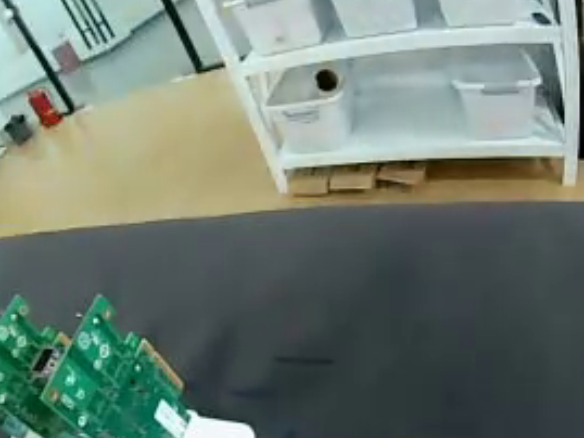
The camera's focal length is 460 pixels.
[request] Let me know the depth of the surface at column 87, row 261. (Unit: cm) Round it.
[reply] About 53 cm.
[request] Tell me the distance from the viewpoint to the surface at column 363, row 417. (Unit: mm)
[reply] About 278 mm.
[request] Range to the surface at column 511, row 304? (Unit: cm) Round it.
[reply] About 31 cm.
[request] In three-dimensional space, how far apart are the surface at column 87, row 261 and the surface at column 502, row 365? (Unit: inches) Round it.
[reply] About 19 in.
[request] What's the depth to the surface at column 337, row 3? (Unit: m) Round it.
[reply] About 1.32 m.
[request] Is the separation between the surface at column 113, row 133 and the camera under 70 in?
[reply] No.
